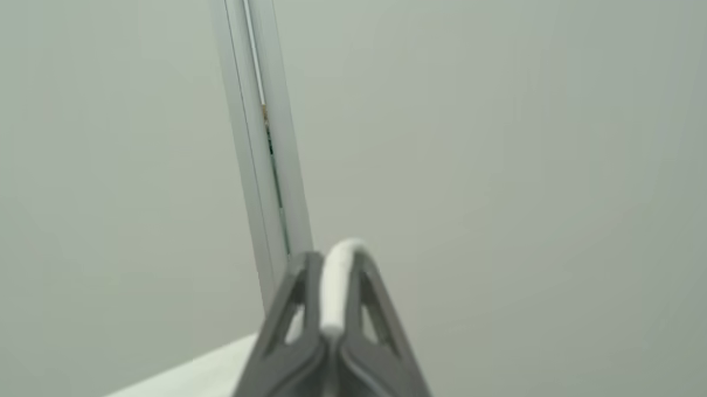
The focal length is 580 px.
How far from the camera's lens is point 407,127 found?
2.184ft

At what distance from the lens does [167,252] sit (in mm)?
715

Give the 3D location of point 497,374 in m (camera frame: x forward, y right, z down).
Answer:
(0.647, 0.164, 0.201)

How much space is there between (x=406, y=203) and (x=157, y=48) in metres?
0.364

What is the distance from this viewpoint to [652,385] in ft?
2.019

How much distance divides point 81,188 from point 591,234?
0.625 metres

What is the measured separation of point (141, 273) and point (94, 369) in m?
0.147

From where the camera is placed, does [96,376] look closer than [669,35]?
No

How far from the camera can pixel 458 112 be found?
65.4cm

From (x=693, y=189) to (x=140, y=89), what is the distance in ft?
2.126

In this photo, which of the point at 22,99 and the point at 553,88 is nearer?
the point at 553,88

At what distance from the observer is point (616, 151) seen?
2.044 feet

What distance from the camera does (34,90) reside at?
75.0 cm

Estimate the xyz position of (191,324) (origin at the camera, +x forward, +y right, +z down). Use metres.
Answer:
(0.707, -0.205, 0.158)

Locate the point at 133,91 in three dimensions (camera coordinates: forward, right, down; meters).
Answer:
(0.723, -0.277, -0.135)

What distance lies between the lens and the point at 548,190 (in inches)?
25.04

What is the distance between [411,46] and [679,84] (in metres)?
0.285

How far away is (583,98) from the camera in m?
0.630

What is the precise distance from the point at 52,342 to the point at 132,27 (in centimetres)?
42.6

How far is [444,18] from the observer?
0.657 m

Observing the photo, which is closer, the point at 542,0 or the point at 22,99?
the point at 542,0
